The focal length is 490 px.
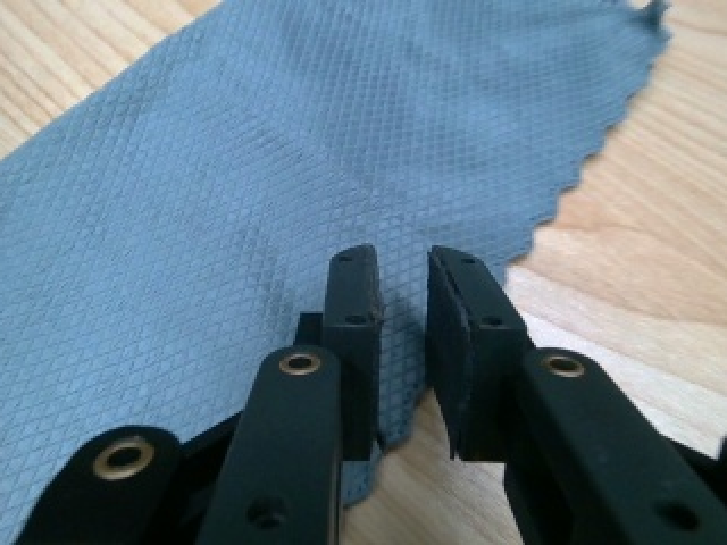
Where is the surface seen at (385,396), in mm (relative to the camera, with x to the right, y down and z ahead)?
(4, 24, 95)

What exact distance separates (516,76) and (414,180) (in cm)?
5.5

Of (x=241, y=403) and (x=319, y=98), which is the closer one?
(x=241, y=403)

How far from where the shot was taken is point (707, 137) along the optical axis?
0.15 metres

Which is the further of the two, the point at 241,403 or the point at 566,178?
the point at 566,178

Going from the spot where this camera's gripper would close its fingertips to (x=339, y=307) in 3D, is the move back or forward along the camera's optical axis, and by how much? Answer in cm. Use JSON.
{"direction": "back", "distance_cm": 3.4}

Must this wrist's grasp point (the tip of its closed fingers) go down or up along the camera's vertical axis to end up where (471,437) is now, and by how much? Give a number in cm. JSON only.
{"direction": "down", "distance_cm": 1.7}

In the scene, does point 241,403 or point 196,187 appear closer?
point 241,403

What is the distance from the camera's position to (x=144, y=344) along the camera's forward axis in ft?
0.32

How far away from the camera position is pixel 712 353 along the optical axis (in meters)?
0.12

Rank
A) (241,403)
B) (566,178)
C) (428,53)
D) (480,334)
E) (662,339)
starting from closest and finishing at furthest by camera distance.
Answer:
(480,334) < (241,403) < (662,339) < (566,178) < (428,53)

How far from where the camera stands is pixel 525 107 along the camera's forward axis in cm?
15.0

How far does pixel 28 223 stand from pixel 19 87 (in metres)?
0.07

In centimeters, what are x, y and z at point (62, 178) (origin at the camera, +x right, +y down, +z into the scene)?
(-7.5, -2.4, 12.2)

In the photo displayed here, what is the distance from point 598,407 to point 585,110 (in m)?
0.12

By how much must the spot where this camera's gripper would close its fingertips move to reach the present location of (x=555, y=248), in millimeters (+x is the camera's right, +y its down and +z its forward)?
(41, -15, 15)

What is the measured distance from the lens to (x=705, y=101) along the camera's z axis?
15.3cm

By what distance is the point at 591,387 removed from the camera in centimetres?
6.6

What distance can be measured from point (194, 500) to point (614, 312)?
102mm

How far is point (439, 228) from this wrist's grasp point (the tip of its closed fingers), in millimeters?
27

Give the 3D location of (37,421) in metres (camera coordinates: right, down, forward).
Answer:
(-0.061, 0.028, 0.091)

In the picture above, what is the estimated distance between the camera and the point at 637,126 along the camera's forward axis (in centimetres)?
14.8

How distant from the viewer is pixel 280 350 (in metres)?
0.07

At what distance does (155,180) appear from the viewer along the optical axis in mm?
130

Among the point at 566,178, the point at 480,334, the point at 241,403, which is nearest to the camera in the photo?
the point at 480,334

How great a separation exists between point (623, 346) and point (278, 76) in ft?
0.40

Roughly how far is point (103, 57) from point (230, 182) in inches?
2.90
